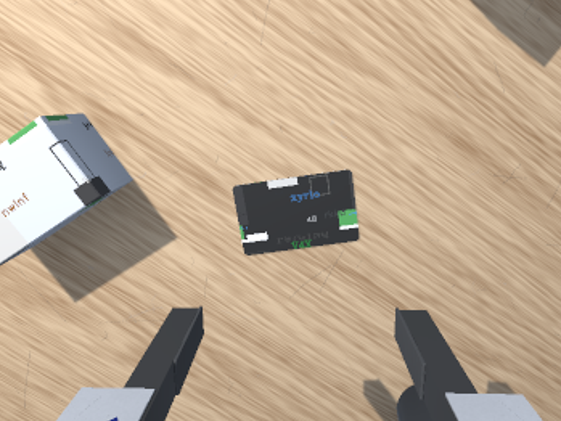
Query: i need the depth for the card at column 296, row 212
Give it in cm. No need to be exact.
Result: 28 cm
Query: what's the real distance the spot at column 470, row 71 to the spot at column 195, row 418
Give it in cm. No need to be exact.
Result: 34 cm
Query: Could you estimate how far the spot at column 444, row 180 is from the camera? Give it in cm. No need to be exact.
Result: 27 cm
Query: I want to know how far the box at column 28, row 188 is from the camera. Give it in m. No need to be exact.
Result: 0.23 m
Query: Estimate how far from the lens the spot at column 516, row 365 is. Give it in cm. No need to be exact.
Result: 31 cm
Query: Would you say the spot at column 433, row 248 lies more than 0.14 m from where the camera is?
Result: Yep
